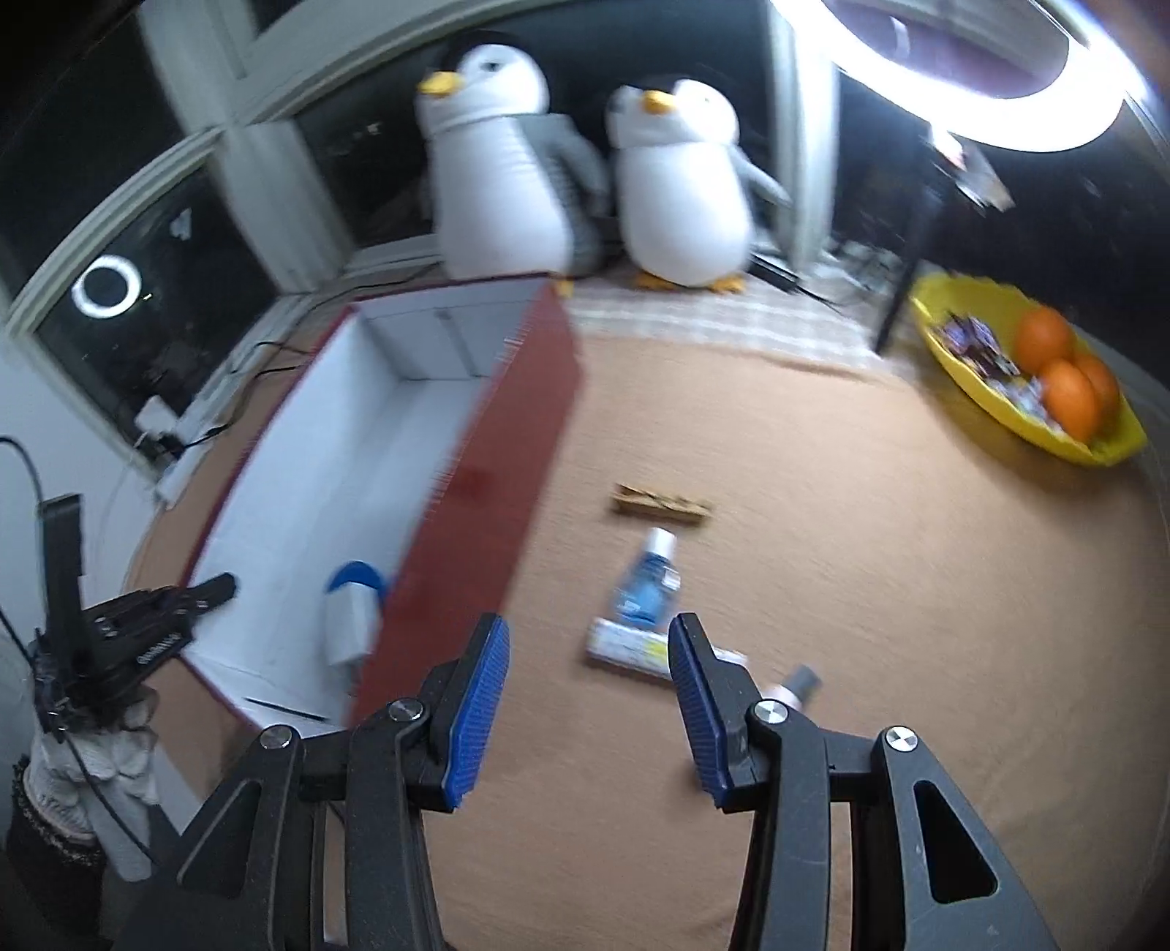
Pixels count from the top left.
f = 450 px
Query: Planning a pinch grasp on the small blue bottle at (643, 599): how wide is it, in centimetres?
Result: 3.0 cm
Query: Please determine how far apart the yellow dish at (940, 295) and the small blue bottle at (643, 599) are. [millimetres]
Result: 388 mm
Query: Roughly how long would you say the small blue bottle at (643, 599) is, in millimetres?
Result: 58 mm
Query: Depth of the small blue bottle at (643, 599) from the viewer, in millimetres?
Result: 244 mm
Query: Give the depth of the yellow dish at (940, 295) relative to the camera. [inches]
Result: 11.3 in
